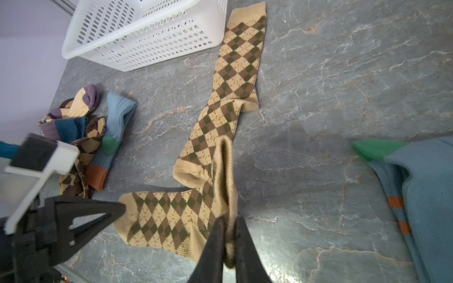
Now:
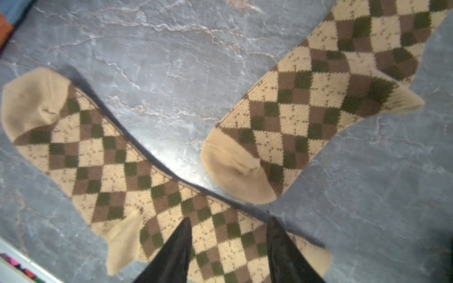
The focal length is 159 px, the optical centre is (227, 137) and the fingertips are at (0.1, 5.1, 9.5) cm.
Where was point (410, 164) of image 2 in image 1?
[291, 122]
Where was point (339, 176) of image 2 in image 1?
[257, 152]
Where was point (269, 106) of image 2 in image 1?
[200, 138]
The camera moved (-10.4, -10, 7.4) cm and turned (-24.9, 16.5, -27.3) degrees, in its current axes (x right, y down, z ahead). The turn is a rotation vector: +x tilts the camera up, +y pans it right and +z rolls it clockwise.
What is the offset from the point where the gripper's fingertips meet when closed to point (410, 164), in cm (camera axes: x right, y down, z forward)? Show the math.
Same point in image 1: (291, 122)
Lens distortion: small
With the camera's turn undone = (291, 122) rotated by (24.9, -16.5, 27.3) degrees = (263, 74)
Parallax in x = 263 − 410 = -147 px
Pixels from centre = 263 − 227 = 36 px
Depth = (focal length × move right − pixels from centre × move ahead) / parallax = (159 × (-10.4) − 36 × 7.4) / (-147) = (-1653.6 − 266.4) / (-147) = -1920 / (-147) = 13.1 cm
Right of the camera = (x − centre x) × depth / focal length = (410 − 227) × 13.1 / 159 = 15.1 cm
Down from the camera = (y − centre y) × depth / focal length = (164 − 137) × 13.1 / 159 = 2.2 cm
From the fingertips = (right, down, depth) − fingertips = (15.1, 2.2, 13.1) − (0.1, 5.1, 9.5) = (15.0, -2.9, 3.6) cm
Is that point where the fingertips would close? no
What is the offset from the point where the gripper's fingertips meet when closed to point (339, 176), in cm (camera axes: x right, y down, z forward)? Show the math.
Same point in image 1: (257, 152)
Lens distortion: small
With the camera's turn undone = (257, 152) rotated by (24.9, -16.5, 27.3) degrees = (219, 85)
Parallax in x = 219 − 339 = -120 px
Pixels from centre = 219 − 227 = -8 px
Depth = (focal length × move right − pixels from centre × move ahead) / parallax = (159 × (-10.4) − (-8) × 7.4) / (-120) = (-1653.6 − (-59.2)) / (-120) = -1594.4 / (-120) = 13.3 cm
Right of the camera = (x − centre x) × depth / focal length = (339 − 227) × 13.3 / 159 = 9.4 cm
Down from the camera = (y − centre y) × depth / focal length = (176 − 137) × 13.3 / 159 = 3.3 cm
From the fingertips = (right, down, depth) − fingertips = (9.4, 3.3, 13.3) − (0.1, 5.1, 9.5) = (9.3, -1.8, 3.8) cm
Is that point where the fingertips would close? no
